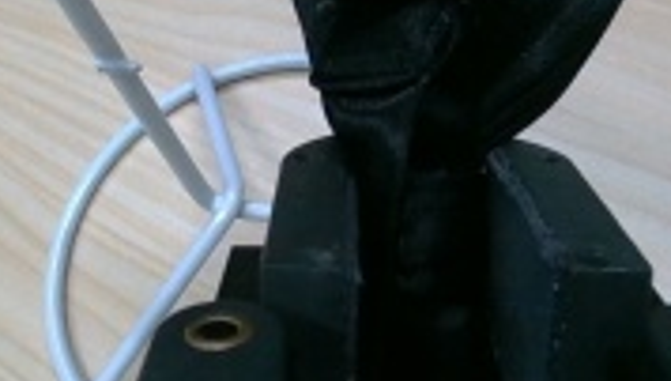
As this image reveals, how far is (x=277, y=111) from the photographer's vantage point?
0.269 meters

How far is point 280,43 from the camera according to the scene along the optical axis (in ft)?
0.926

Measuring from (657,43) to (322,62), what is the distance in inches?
7.43

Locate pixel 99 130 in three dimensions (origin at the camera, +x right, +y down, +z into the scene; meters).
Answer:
(-0.080, -0.021, 0.280)

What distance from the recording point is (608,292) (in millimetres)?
75

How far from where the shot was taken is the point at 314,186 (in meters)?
0.094

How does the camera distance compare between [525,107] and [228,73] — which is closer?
[525,107]

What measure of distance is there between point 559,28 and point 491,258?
0.028 metres

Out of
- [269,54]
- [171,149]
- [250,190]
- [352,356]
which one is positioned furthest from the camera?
[269,54]

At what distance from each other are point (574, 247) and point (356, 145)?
0.100 ft

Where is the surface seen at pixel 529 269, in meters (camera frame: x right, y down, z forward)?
(0.020, 0.008, 0.082)

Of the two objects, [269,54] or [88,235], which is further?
[269,54]

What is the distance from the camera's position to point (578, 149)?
241 mm

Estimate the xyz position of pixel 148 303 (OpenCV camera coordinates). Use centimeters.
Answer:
(-5.1, 3.1, 22.6)

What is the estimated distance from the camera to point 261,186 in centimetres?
25.6

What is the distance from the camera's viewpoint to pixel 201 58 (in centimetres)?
28.7

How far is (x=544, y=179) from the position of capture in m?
0.093

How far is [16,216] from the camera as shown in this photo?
0.268 meters

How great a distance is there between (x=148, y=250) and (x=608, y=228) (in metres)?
0.190

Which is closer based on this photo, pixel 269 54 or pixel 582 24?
pixel 582 24

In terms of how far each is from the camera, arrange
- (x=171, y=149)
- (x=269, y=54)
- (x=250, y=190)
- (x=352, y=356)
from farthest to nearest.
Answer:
(x=269, y=54) → (x=250, y=190) → (x=171, y=149) → (x=352, y=356)

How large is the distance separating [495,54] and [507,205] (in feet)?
0.060
